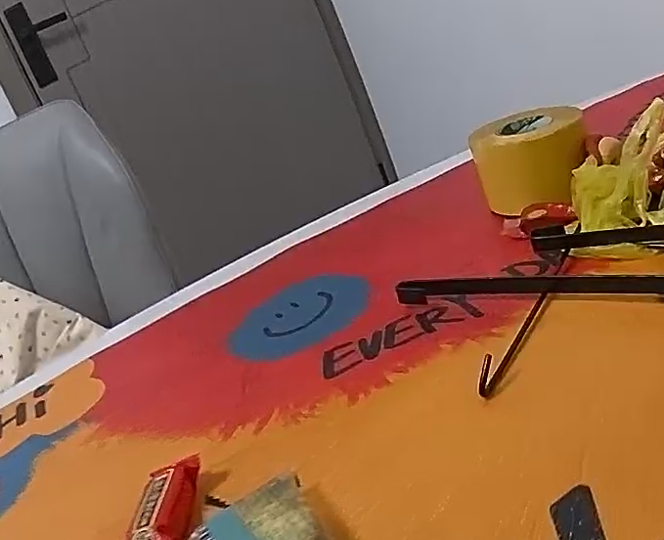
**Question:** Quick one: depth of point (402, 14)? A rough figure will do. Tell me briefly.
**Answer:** It's 1.5m away.

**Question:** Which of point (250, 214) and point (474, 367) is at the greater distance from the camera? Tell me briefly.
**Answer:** My answer is point (250, 214).

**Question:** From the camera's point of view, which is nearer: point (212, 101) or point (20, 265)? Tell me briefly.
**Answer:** Point (20, 265).

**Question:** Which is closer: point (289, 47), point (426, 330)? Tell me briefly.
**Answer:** Point (426, 330), it seems.

